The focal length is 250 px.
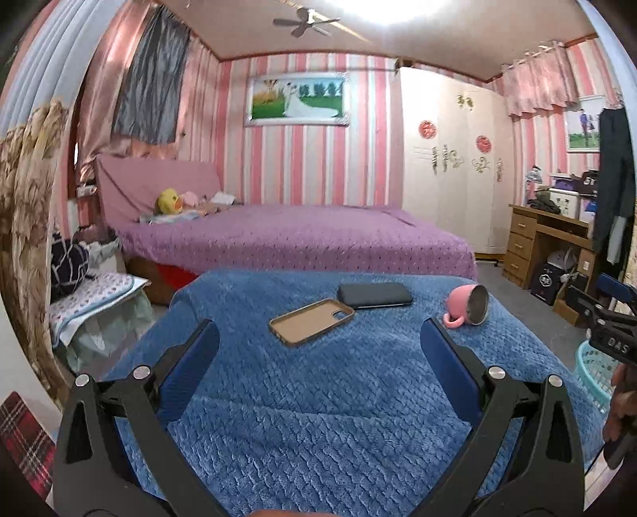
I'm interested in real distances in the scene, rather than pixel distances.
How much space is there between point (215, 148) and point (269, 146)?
0.741 m

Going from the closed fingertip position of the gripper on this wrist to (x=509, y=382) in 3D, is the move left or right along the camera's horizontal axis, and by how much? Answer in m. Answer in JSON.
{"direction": "right", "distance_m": 0.062}

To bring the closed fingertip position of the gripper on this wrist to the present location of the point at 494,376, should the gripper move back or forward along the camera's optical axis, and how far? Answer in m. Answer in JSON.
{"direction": "back", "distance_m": 0.072}

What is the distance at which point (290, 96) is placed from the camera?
8.585 feet

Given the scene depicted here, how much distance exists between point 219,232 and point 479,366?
4.280 feet

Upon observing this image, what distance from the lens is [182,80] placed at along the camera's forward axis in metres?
1.590

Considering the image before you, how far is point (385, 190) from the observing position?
2.915 meters

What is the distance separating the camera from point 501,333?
1.115 ft

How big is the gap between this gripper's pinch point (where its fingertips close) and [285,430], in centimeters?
16.4

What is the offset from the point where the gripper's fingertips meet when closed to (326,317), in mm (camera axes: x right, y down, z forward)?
(14, 79, 301)

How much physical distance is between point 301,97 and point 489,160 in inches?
94.10

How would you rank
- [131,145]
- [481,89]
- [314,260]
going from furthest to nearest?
[481,89]
[131,145]
[314,260]

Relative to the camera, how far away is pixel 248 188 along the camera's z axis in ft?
9.724

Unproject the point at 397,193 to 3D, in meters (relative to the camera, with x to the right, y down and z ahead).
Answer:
(0.861, -0.647, 2.523)

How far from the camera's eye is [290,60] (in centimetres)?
246.5

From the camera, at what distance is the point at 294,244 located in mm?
1129

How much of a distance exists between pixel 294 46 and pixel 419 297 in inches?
129.78

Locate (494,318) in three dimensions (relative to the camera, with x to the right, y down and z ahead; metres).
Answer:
(0.350, 0.130, 0.386)

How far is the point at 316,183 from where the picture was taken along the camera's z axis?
292.9 cm

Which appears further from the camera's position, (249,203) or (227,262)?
(249,203)

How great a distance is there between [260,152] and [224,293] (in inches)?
108.63

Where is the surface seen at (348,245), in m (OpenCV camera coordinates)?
(0.139, -0.035, 1.117)

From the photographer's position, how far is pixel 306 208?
234.6 cm

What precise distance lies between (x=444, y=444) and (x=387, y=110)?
3.245 meters

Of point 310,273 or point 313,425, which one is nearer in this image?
point 313,425

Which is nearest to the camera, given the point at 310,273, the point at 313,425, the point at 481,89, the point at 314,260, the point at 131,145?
the point at 313,425
